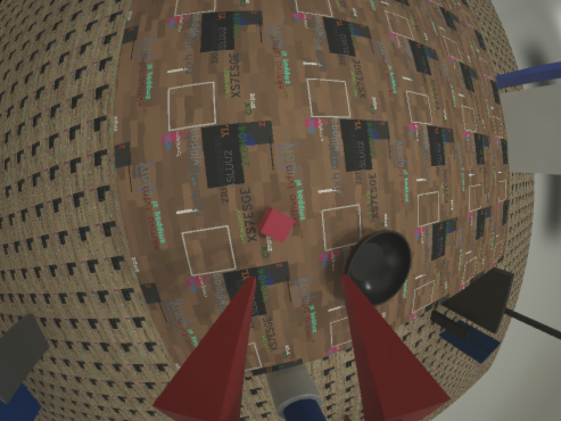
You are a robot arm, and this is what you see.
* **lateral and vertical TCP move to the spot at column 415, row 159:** right: 7.5 inches / up: 2.1 inches
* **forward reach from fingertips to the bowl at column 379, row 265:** 5.1 inches
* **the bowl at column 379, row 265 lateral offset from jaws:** right: 4.9 inches
